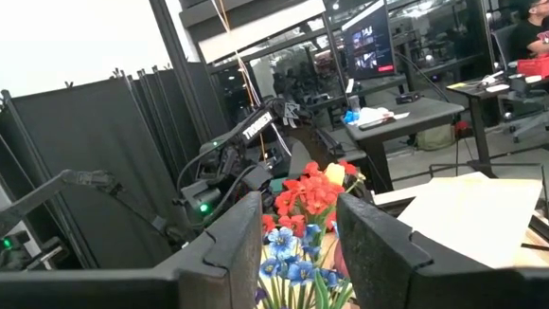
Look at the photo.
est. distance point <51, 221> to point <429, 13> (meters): 4.09
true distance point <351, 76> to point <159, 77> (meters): 2.05
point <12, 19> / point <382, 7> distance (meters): 2.61
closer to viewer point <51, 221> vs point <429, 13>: point <51, 221>
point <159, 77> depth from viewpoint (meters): 2.98
